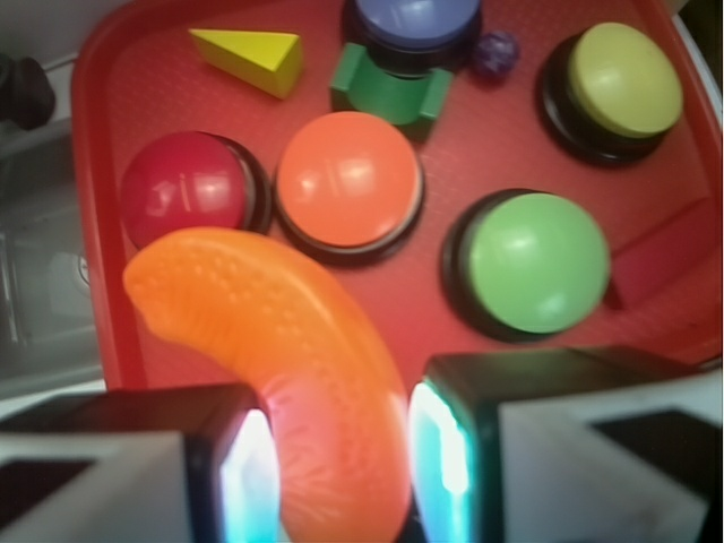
Question: Would you mind estimating how wide the green button at (539, 249) is?
Answer: 2.8 inches

Question: I'd like to know the width of the orange button at (351, 172).
Answer: 2.8 inches

Question: Between the red tray at (144, 85) and the blue button at (423, 25), which is at greater depth?
Answer: the red tray

Question: I'm wondering how far the blue button at (423, 25) is from the green button at (539, 249).
Answer: 5.2 inches

Question: Need depth of the orange button at (351, 172) from the camera.
Answer: 7.2 inches

Question: What is the depth value of the green button at (539, 249)?
Answer: 7.1 inches

